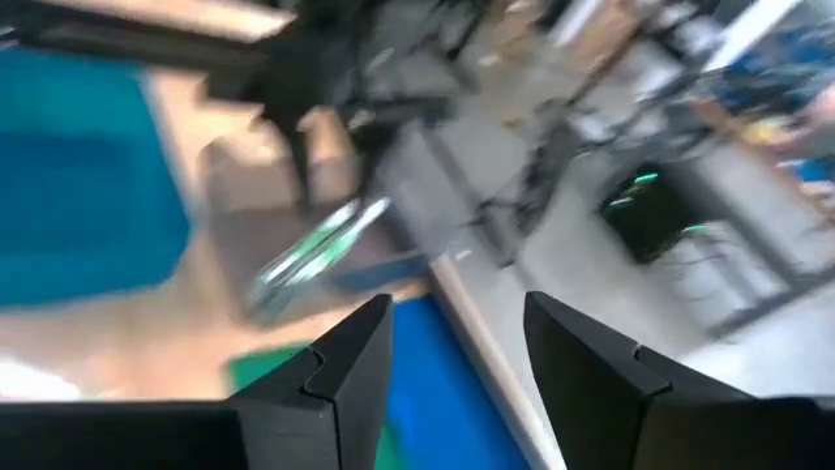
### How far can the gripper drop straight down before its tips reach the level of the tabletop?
The tips are 243 mm up.

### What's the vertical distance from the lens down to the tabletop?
The camera is at 319 mm.

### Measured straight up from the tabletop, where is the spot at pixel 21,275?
It's 42 mm up.

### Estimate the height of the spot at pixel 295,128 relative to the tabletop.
Its height is 131 mm.

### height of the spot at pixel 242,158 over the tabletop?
It's 62 mm up.

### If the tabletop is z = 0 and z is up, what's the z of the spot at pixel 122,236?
It's 0 mm up.

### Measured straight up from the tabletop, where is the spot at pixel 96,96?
It's 34 mm up.

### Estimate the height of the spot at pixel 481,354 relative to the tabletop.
It's 20 mm up.

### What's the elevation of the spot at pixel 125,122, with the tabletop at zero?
It's 15 mm up.

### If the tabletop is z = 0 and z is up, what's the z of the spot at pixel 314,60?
Its height is 192 mm.

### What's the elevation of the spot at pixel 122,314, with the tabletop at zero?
Its height is 0 mm.

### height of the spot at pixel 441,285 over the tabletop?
Its height is 19 mm.

